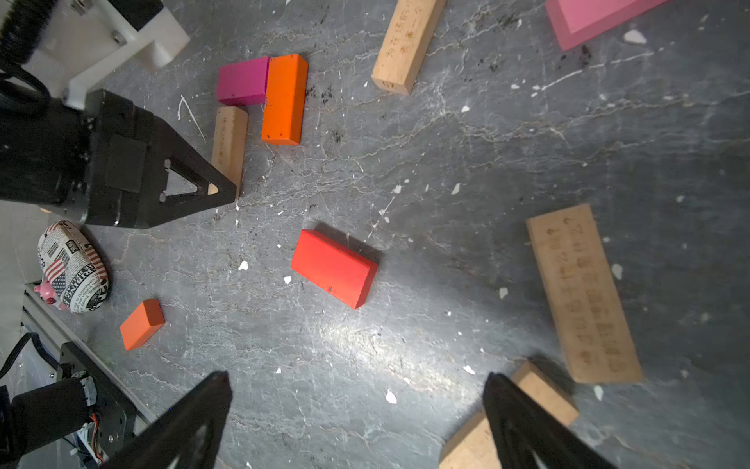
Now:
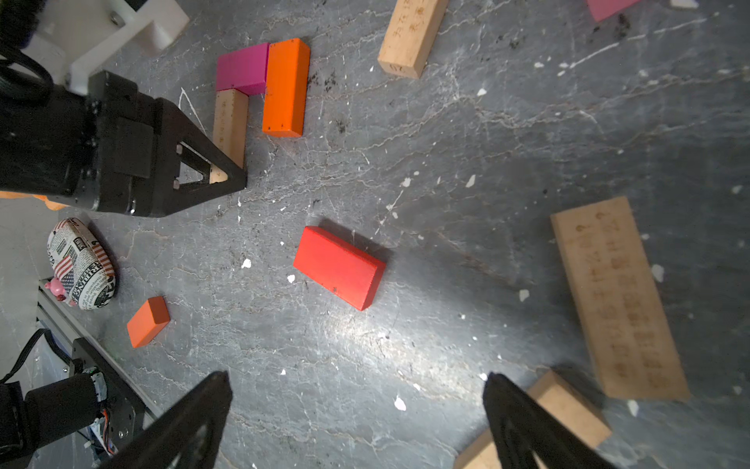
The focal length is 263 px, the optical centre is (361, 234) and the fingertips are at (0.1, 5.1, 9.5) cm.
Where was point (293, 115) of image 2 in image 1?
[291, 125]
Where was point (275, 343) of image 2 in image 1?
[271, 342]
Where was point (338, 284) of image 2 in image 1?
[333, 284]
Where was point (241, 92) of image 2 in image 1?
[240, 105]
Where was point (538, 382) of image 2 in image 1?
[516, 372]
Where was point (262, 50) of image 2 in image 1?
[262, 63]
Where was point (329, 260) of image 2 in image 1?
[324, 261]
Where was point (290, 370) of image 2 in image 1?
[285, 369]
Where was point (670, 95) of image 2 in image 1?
[625, 116]
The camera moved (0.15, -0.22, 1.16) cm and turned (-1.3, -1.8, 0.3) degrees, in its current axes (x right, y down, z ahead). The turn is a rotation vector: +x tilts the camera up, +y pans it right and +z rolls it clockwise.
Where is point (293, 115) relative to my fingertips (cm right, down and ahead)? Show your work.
In image 1: (291, 125)
Lens distortion: small
Without the rotation = (291, 125) rotated by (1.3, 1.8, -0.3) degrees = (299, 119)
Disparity in x = 299 - 293 = 6 px, too small to triangulate
Estimated depth ~ 18.9 cm
Right of the camera ~ -4.9 cm
Down from the camera ~ -8.0 cm
Offset = (right, down, depth) - fingertips = (-4.9, -8.0, 18.9) - (0.1, 5.1, 9.5) = (-5.0, -13.1, 9.4) cm
Would the fingertips close on that exact spot? no
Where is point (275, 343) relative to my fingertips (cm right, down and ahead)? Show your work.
In image 1: (271, 342)
Lens distortion: small
Without the rotation = (271, 342) rotated by (1.3, 1.8, -0.3) degrees = (281, 334)
Disparity in y = 334 - 343 = -9 px, too small to triangulate
Estimated depth ~ 21.8 cm
Right of the camera ~ -7.1 cm
Down from the camera ~ 8.4 cm
Offset = (right, down, depth) - fingertips = (-7.1, 8.4, 21.8) - (0.1, 5.1, 9.5) = (-7.2, 3.3, 12.3) cm
Would the fingertips close on that exact spot? no
